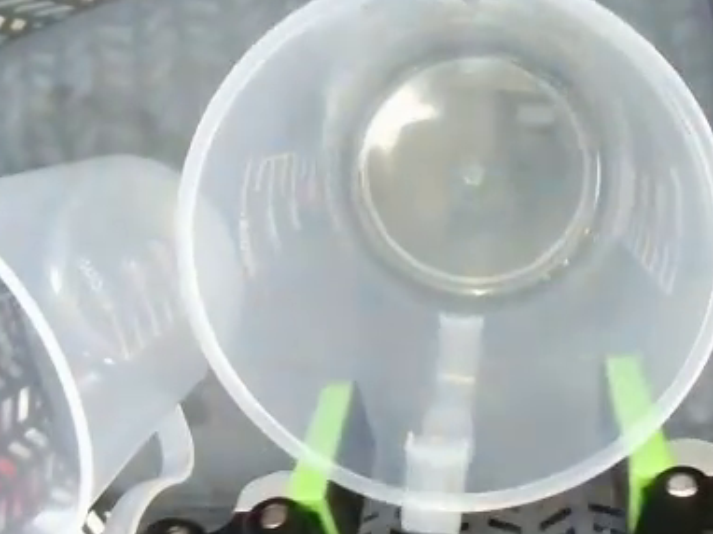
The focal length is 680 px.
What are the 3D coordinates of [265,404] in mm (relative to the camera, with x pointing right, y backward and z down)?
(-16, -114, 23)

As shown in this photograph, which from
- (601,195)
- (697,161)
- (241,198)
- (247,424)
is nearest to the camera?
(697,161)

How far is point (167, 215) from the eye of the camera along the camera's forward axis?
7.94 inches

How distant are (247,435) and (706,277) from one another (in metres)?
0.19

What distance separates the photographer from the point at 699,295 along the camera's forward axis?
0.10m

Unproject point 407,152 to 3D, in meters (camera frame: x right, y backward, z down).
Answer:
(0.015, -0.202, -0.034)

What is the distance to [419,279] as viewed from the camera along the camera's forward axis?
208 mm

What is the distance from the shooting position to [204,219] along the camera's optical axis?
0.12m

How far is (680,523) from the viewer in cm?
8.9

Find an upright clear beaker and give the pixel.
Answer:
(463, 161)

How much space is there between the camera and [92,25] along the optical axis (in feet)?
0.74

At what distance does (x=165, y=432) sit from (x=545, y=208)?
0.504 feet

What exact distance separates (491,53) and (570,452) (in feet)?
0.39

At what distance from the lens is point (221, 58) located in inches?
8.65

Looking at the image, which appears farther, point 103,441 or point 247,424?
point 247,424

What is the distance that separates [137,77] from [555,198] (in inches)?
5.88

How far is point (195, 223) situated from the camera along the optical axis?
0.11 m

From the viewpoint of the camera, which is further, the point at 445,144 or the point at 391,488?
the point at 445,144
